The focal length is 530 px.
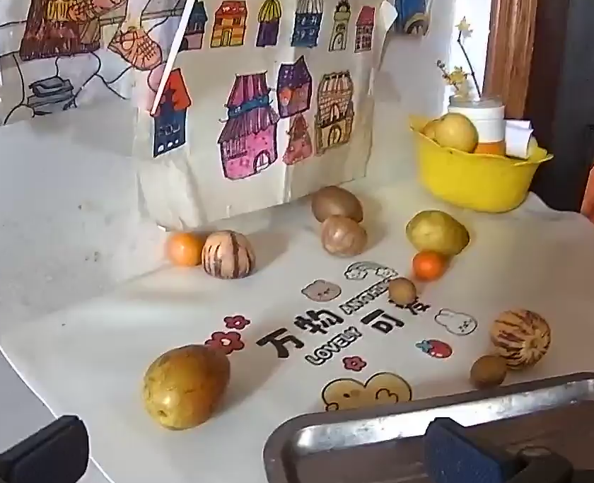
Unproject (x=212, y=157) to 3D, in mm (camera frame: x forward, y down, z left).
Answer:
(526, -86, 85)

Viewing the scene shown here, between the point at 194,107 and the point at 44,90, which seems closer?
the point at 44,90

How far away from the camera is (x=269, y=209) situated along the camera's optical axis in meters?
0.626

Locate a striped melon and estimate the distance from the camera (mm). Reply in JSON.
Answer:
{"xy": [521, 339], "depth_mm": 400}

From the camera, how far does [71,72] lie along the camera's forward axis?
384 mm

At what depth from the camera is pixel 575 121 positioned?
919 millimetres

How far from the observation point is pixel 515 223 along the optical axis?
707 millimetres

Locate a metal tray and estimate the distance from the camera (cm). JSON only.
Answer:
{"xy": [322, 433], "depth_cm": 31.9}

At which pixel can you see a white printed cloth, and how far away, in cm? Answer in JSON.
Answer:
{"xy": [569, 285], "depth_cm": 56.4}

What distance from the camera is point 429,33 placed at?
0.763 metres

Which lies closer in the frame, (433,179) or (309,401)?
(309,401)

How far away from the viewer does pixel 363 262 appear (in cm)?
57.4

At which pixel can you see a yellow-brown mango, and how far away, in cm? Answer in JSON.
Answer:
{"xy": [185, 385], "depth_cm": 31.3}

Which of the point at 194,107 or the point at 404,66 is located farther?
the point at 404,66

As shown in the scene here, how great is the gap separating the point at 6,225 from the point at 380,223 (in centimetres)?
44.7

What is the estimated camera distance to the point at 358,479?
30.0 cm

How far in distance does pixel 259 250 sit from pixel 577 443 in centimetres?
37.7

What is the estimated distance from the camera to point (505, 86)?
2.579ft

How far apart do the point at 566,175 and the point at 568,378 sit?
2.373 feet

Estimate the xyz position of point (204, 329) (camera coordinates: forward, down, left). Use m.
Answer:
(0.440, 0.075, 0.079)

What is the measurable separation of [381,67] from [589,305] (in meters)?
0.416

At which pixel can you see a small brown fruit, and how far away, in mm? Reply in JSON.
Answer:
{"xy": [488, 371], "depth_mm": 390}

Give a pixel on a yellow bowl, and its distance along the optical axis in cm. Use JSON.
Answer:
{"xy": [477, 175], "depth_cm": 68.2}
